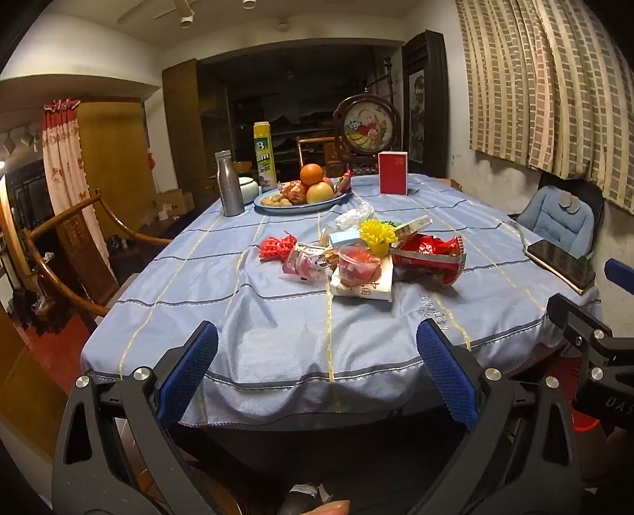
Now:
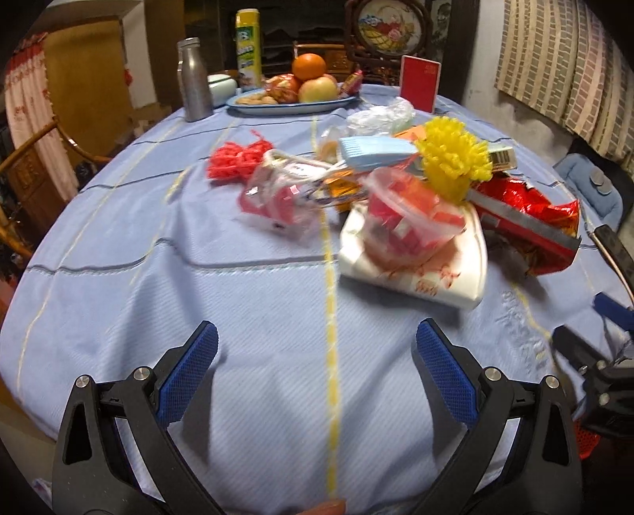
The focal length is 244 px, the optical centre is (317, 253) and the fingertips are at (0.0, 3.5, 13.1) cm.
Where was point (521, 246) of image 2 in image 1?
[435, 271]
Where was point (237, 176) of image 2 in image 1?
[277, 256]
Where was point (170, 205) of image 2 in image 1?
[241, 271]
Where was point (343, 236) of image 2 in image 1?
[332, 278]
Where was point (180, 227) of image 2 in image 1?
[251, 281]
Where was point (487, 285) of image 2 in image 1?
[412, 293]
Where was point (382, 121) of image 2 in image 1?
[353, 219]
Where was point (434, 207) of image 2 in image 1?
[368, 259]
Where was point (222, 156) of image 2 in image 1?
[267, 245]
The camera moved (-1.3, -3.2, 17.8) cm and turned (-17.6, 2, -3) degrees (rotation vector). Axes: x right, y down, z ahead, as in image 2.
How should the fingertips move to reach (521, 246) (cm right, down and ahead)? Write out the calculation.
In image 1: (435, 271)
Lens distortion: too large to triangulate
Depth: about 15.3 cm
Right of the camera: about 17.2 cm
Down from the camera: about -0.6 cm
Offset = (right, down, depth) - fingertips = (17.2, -0.6, 15.3) - (0.0, 3.5, 13.1) = (17.2, -4.1, 2.2) cm
Would closing now pinch that exact spot? no
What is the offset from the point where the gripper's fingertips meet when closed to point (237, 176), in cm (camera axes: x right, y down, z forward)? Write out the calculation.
In image 1: (277, 256)
Lens distortion: too large to triangulate
Depth: about 22.9 cm
Right of the camera: about -8.1 cm
Down from the camera: about -7.8 cm
Offset = (right, down, depth) - fingertips = (-8.1, -7.8, 22.9) - (0.0, 3.5, 13.1) = (-8.1, -11.3, 9.8) cm
Would closing now pinch that exact spot? no
